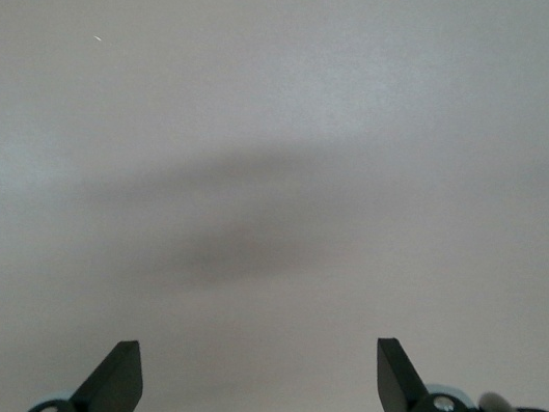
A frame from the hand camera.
Depth estimate for the point at (272, 86), please. Use a full sentence.
=> The camera sees the point at (272, 86) at a depth of 40.8 cm.
What is the Euclidean distance between the point at (427, 341) and the point at (468, 156)? Use a full sentence.
=> A straight line from the point at (427, 341) to the point at (468, 156) would be 21.2 cm long.
What distance is the point at (200, 93) from the camera at? Use a full sentence.
=> The point at (200, 93) sits 41.2 cm from the camera.
how far away is the point at (140, 408) from the camera in this shot
Use a full sentence.
=> The z-distance from the camera to the point at (140, 408) is 48.1 cm.
What's the camera's distance to the point at (353, 138)? Use a full sentence.
=> As far as I can tell, the point at (353, 138) is 41.3 cm from the camera.
Is the point at (405, 215) out past 30 cm from the camera? True or false?
=> true
What's the spatial distance between the point at (353, 138) and the point at (272, 86)? Use a full sentence.
=> The distance of the point at (353, 138) from the point at (272, 86) is about 9.9 cm.
